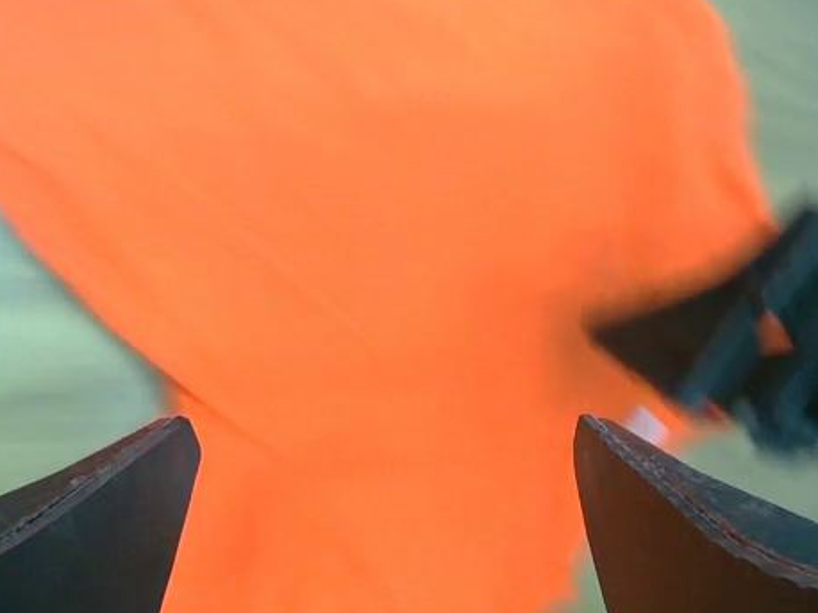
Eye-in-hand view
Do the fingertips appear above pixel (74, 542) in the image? Yes
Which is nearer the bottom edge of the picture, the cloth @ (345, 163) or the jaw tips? The jaw tips
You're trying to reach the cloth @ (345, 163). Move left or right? Left
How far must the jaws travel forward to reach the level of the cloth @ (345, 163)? 20 cm
